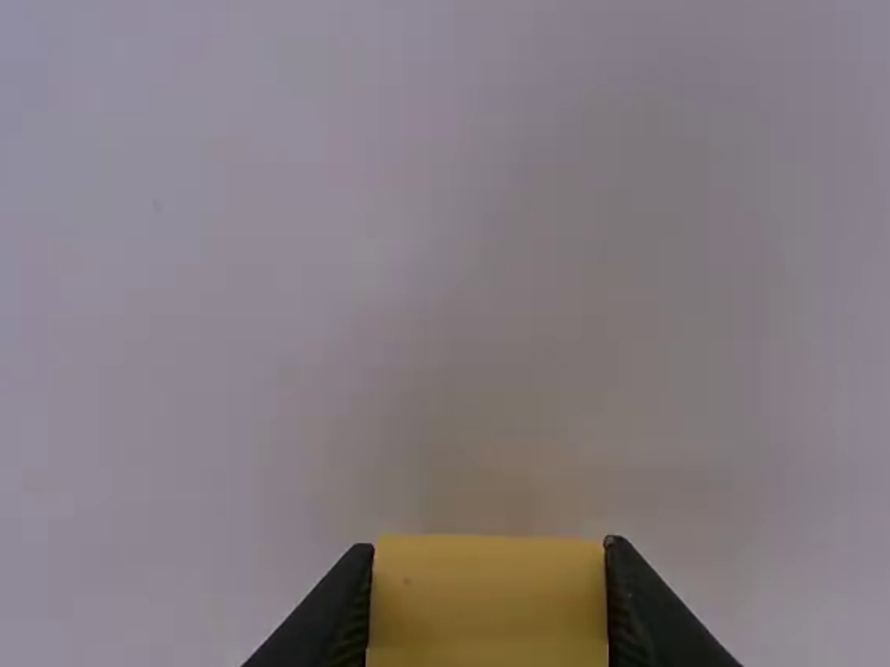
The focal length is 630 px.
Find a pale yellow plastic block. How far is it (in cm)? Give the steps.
Pixel: (488, 626)
Edge pixels: (371, 628), (606, 628)
Apparent size = 606 - 371 = 235 px
Physical size ≈ 3.0 cm
Distance = focal length * physical size / apparent size = 630 * 3.0 / 235 = 8.0 cm
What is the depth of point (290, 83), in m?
0.10
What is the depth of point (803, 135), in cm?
9.5
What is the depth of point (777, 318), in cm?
10.3
